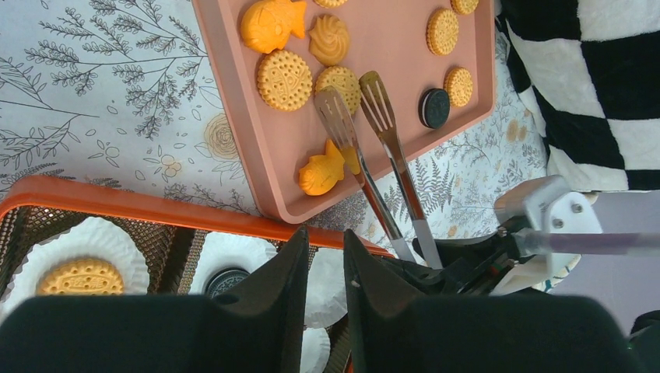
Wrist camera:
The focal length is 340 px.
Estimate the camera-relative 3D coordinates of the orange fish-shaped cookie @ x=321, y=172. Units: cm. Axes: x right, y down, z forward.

[-0.9, -1.6, 30.3]

